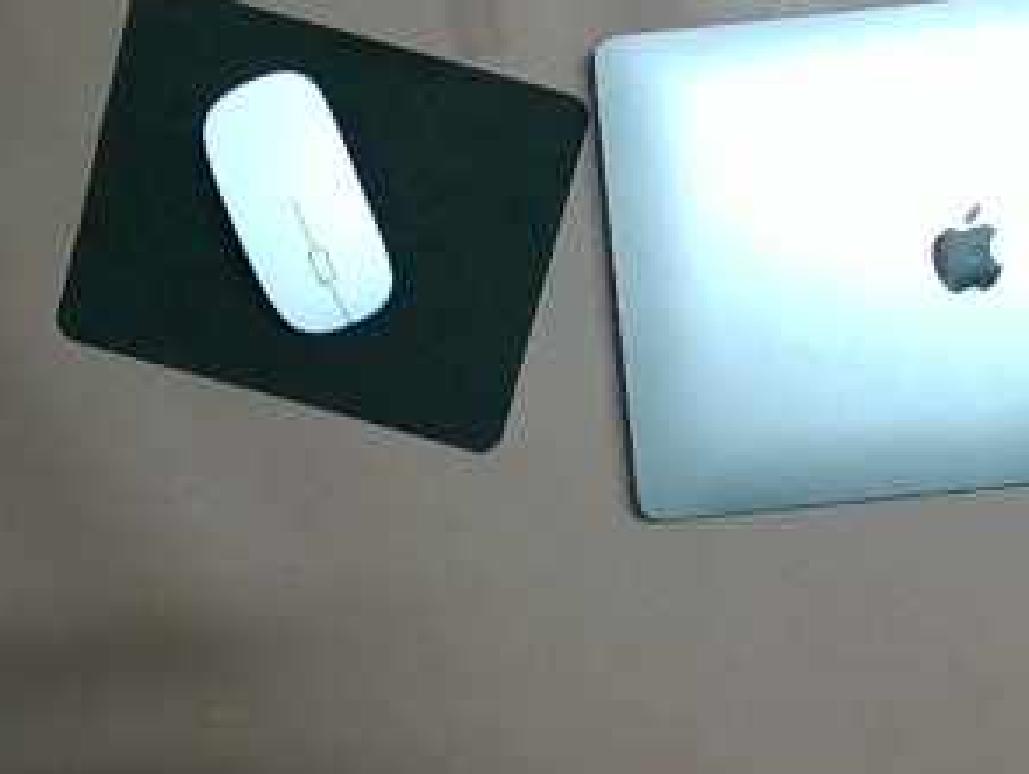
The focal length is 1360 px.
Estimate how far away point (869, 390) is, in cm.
59.8
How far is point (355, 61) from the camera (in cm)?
58.9
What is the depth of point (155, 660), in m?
0.628
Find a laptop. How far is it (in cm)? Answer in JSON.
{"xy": [943, 246], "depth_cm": 58.9}
